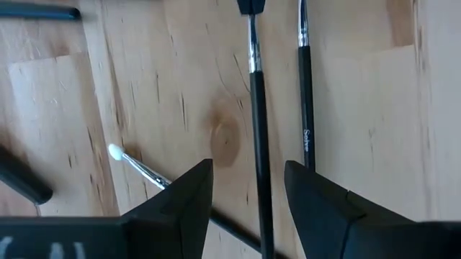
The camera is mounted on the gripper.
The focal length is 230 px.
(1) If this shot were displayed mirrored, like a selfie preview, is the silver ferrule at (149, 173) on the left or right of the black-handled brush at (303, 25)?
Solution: right
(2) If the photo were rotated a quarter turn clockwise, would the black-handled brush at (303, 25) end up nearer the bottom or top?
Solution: bottom
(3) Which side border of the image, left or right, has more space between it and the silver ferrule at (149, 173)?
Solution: right
